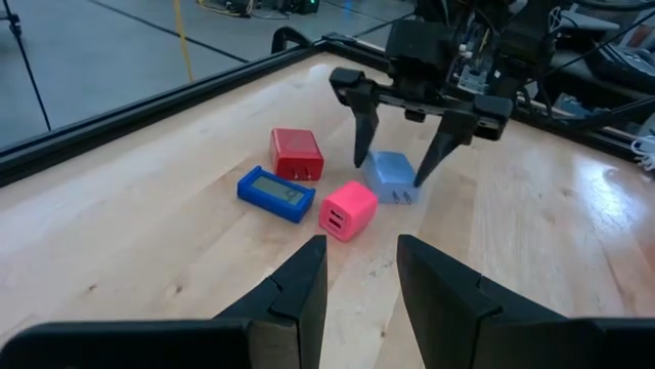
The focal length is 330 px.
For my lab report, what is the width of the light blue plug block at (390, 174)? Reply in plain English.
The estimated width of the light blue plug block at (390, 174) is 49 mm.
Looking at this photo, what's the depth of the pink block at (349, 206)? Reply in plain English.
The range from the camera to the pink block at (349, 206) is 271 mm.
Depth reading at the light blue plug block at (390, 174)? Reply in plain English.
The distance between the lens and the light blue plug block at (390, 174) is 333 mm.
